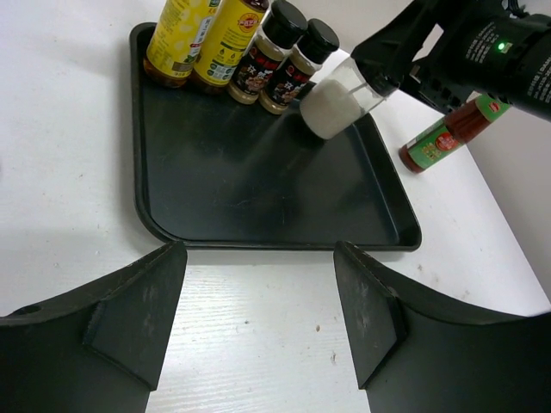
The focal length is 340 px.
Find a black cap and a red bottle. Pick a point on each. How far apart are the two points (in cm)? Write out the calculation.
Black cap: at (320, 42), depth ≈ 33.0 cm
Red bottle: at (460, 126), depth ≈ 47.0 cm
Gap in the image plane ≈ 22.4 cm
Depth gap = 47.0 - 33.0 = 14.0 cm
Total distance = sqrt(gap in the image plane^2 + depth gap^2) = sqrt(22.4^2 + 14.0^2) = 26.4 cm
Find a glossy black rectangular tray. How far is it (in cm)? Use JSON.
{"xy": [234, 175], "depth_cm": 32.2}
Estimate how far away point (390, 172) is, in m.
0.457
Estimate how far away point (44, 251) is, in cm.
20.6
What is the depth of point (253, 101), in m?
0.386
